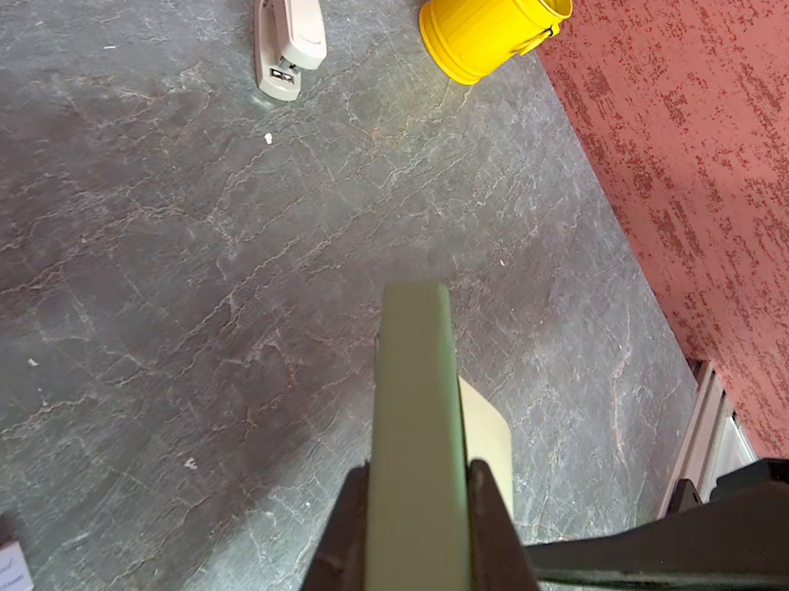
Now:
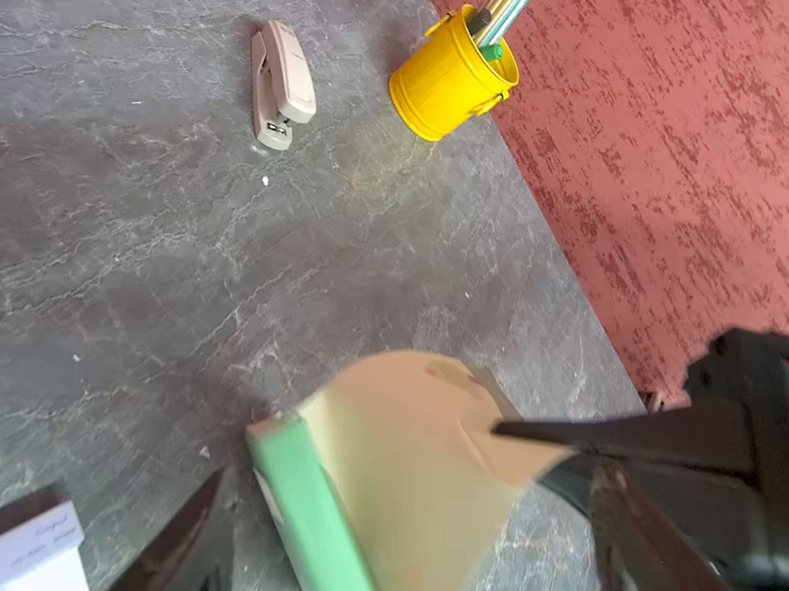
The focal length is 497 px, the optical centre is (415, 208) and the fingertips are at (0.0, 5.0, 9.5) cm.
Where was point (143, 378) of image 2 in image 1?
[116, 381]
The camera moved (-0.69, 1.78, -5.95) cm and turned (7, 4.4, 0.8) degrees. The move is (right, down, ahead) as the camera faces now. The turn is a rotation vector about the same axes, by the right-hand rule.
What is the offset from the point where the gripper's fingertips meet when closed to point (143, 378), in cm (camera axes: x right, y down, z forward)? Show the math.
Match in image 1: (116, 381)
Lens distortion: small
Corrected for the turn = (116, 381) rotated by (-7, -4.4, -0.8) degrees = (46, 469)
Disparity in x = 46 - 143 = -97 px
Pixels from centre = 46 - 415 = -369 px
Depth = (focal length · move right - pixels from centre · move ahead) / disparity = (497 · (-0.69) - (-369) · (-5.95)) / (-97) = (-342.93 - 2195.55) / (-97) = -2538.48 / (-97) = 26.2 cm
Right of the camera ≈ -14.3 cm
Down from the camera ≈ 8.4 cm
Offset = (right, down, depth) - fingertips = (-14.3, 8.4, 26.2) - (0.0, 5.0, 9.5) = (-14.3, 3.4, 16.7) cm
If I closed now, would that point be between the fingertips? no
